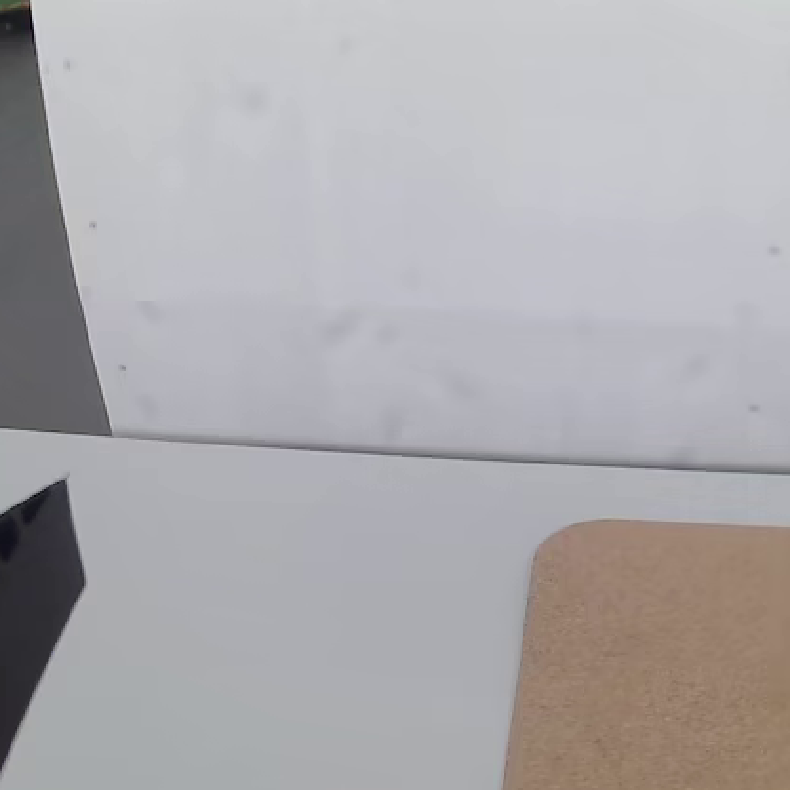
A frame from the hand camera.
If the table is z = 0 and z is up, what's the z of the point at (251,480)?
0.0 centimetres
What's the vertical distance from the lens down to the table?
35.7 centimetres
